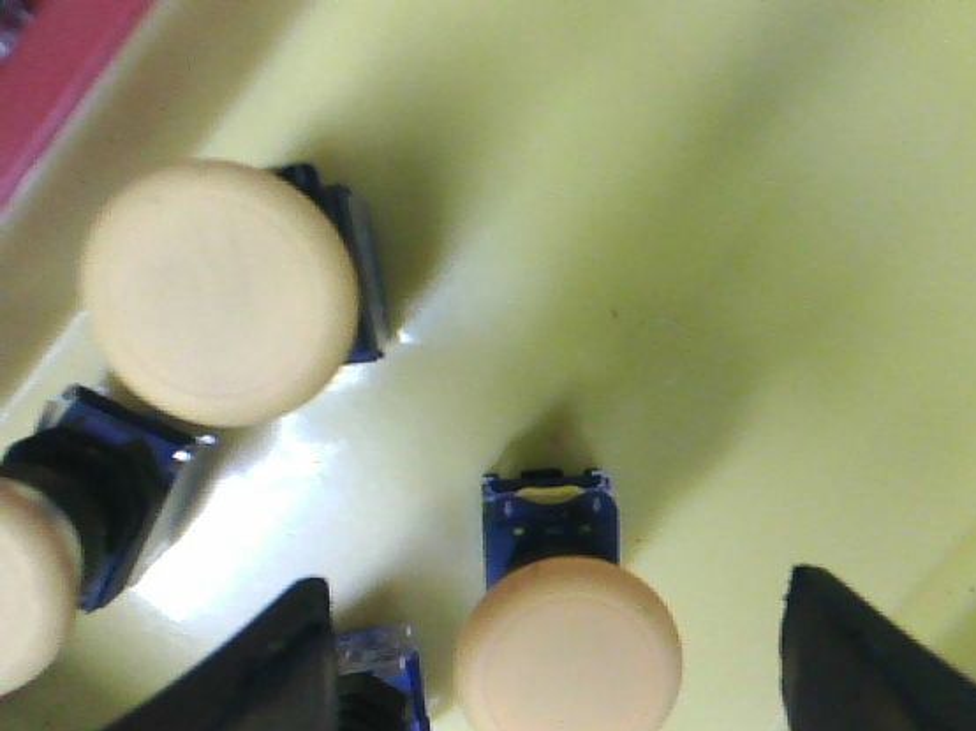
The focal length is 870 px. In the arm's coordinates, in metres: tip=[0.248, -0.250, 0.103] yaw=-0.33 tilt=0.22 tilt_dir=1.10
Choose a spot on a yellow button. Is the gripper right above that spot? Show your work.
Yellow button: at (569, 650)
Going straight down, the gripper lands at: (573, 571)
Error right in the image ≈ -0.001 m
Error up in the image ≈ -0.013 m
Image right, in the arm's axes = (cos(yaw), sin(yaw)) = (cos(-0.33), sin(-0.33)) = (0.946, -0.324)
Image up, in the arm's axes = (-sin(yaw), cos(yaw)) = (0.324, 0.946)
Move = error right * image right + error up * image up = -0.001 * (0.946, -0.324) + (-0.013) * (0.324, 0.946) = (-0.005, -0.012) m
Goal = tip + move = (0.248, -0.250) + (-0.005, -0.012) = (0.243, -0.262) m
Length of the move = sqrt((-0.005)^2 + (-0.012)^2) = 0.013 m
Lined up (within 0.02 m)? 0.013 < 0.02, so yes
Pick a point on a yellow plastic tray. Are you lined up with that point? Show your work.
Yellow plastic tray: at (781, 263)
Going straight down, the gripper lands at: (573, 571)
Error right in the image ≈ 0.054 m
Error up in the image ≈ 0.050 m
Image right, in the arm's axes = (cos(yaw), sin(yaw)) = (cos(-0.33), sin(-0.33)) = (0.946, -0.324)
Image up, in the arm's axes = (-sin(yaw), cos(yaw)) = (0.324, 0.946)
Move = error right * image right + error up * image up = 0.054 * (0.946, -0.324) + 0.050 * (0.324, 0.946) = (0.067, 0.030) m
Goal = tip + move = (0.248, -0.250) + (0.067, 0.030) = (0.315, -0.220) m
Length of the move = sqrt(0.067^2 + 0.030^2) = 0.073 m
Lined up (within 0.02 m)? 0.073 >= 0.02, so no
